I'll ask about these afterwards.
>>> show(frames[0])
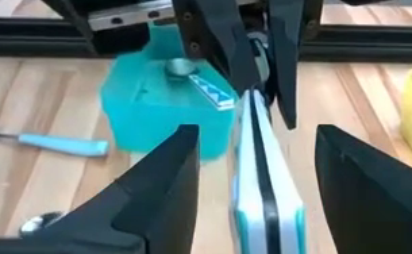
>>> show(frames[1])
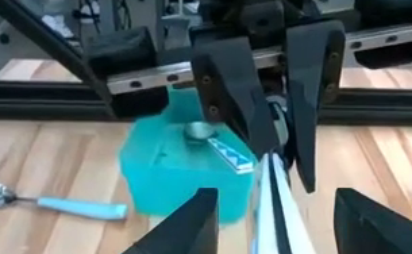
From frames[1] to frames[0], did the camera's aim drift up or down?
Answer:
Down.
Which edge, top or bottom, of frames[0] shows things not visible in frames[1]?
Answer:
Bottom.
